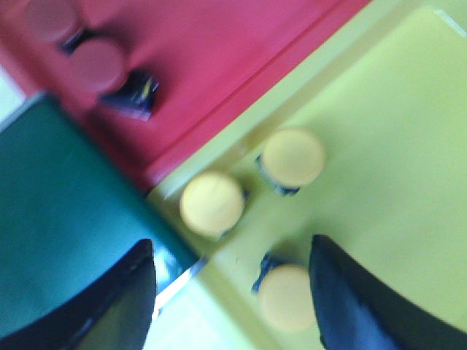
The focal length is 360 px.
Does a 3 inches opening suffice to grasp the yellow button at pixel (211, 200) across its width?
yes
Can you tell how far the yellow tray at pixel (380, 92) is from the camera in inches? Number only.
11.6
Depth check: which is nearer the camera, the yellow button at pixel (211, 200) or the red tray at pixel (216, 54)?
yellow button
